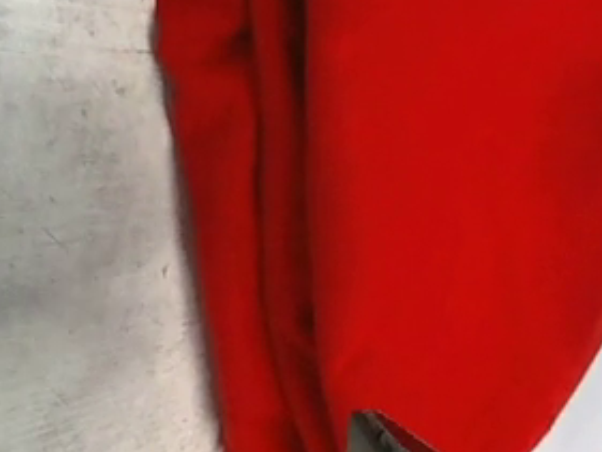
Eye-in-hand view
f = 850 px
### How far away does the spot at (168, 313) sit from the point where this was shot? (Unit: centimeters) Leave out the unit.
18.9

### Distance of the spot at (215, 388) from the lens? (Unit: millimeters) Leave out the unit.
215

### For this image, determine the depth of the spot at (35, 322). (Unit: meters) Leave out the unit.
0.158

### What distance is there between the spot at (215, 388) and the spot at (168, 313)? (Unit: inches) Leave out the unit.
1.4

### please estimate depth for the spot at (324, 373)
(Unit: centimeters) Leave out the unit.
20.1

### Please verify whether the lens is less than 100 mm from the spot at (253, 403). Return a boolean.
false

